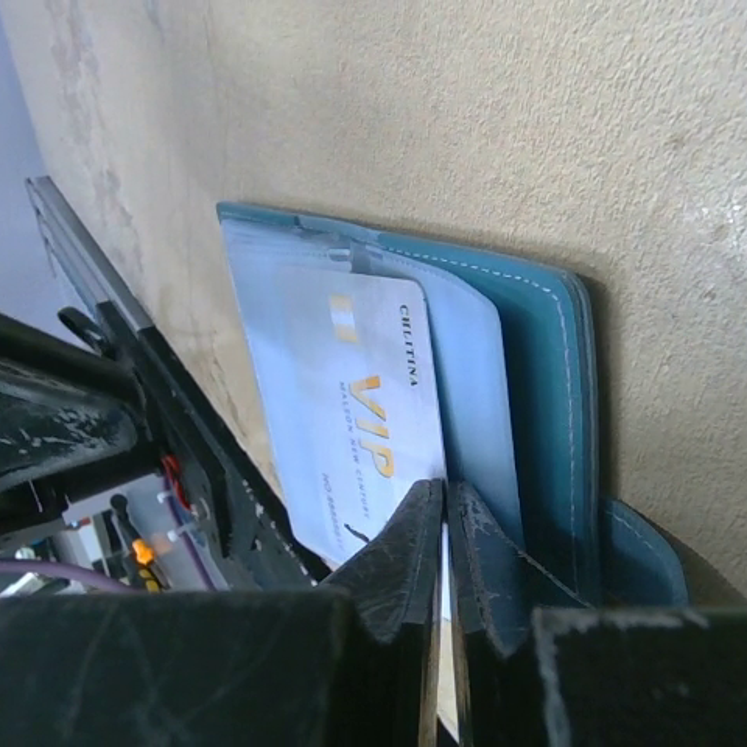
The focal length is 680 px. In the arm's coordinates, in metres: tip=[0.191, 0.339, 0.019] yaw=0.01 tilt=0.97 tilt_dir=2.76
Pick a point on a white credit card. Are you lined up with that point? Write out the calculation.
White credit card: at (335, 326)
Going straight down, the gripper lands at: (483, 486)
Gap right in the picture ≈ -0.040 m
Gap up in the picture ≈ 0.028 m
Picture right, in the arm's axes = (cos(yaw), sin(yaw)) = (cos(0.01), sin(0.01)) = (1.000, 0.010)
Picture up, in the arm's axes = (-sin(yaw), cos(yaw)) = (-0.010, 1.000)
Move = gap right × picture right + gap up × picture up = -0.040 × (1.000, 0.010) + 0.028 × (-0.010, 1.000) = (-0.040, 0.028) m
Goal = tip + move = (0.191, 0.339) + (-0.040, 0.028) = (0.151, 0.367) m
Length of the move = √((-0.040)² + 0.028²) = 0.049 m
Lined up (within 0.02 m)? 0.049 ≥ 0.02, so no
